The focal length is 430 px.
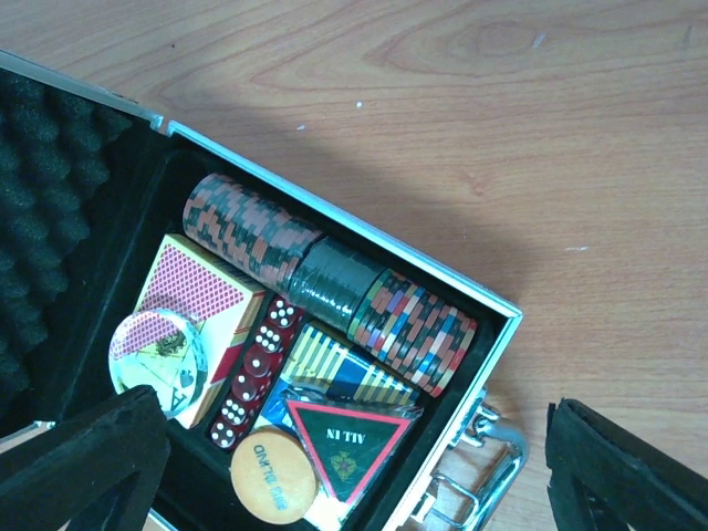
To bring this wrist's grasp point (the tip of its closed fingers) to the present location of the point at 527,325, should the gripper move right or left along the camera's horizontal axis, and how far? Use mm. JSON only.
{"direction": "right", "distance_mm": 85}

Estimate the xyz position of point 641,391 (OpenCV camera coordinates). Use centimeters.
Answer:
(13.4, 6.0, 20.0)

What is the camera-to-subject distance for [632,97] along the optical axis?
7.75 inches

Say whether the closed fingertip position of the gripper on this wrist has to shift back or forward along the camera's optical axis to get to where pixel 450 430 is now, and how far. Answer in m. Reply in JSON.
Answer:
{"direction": "forward", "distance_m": 0.093}

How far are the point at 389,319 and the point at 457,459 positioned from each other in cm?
9.5

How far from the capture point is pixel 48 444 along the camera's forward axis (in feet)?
0.20

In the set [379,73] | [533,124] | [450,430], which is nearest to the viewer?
[450,430]

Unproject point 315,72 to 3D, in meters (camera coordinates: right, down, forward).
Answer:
(-0.021, -0.107, 0.242)

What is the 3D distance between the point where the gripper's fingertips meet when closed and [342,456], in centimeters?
12.2

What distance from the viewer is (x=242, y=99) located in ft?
0.84

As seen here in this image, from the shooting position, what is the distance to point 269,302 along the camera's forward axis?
0.772ft

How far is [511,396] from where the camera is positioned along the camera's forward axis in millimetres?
217

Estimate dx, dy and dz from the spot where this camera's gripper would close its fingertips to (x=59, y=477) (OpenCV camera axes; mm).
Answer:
(-44, -2, -34)

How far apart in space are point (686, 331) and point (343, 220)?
16.4cm

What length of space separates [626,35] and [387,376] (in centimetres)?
19.3

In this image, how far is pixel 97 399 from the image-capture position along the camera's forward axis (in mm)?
270

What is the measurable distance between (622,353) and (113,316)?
26.8cm

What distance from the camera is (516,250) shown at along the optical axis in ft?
0.70

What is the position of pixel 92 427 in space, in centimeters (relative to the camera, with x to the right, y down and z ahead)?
(-4.2, 2.6, 6.9)

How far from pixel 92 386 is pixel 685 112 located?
1.136ft

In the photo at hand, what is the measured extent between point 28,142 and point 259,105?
11.6 centimetres

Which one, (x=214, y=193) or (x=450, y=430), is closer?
(x=450, y=430)

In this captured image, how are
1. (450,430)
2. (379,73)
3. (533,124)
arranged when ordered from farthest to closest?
1. (379,73)
2. (533,124)
3. (450,430)

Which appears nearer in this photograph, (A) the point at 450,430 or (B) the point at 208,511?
(A) the point at 450,430

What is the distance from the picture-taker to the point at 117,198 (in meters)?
0.23

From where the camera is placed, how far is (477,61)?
21.6 centimetres

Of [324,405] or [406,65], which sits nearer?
[324,405]
